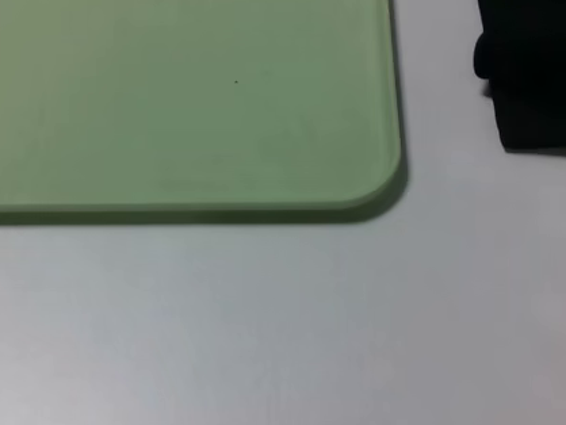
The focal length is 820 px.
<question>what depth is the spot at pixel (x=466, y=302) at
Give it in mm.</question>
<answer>around 390 millimeters</answer>
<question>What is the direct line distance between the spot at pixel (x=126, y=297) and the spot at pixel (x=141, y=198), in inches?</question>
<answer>around 2.2 inches</answer>
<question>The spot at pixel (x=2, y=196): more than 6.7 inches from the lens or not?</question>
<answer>yes</answer>
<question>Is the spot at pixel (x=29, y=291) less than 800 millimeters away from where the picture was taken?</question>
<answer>yes</answer>
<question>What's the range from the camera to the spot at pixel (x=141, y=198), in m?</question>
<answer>around 0.421 meters</answer>
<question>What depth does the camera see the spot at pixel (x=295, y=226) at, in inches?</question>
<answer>around 16.2 inches</answer>
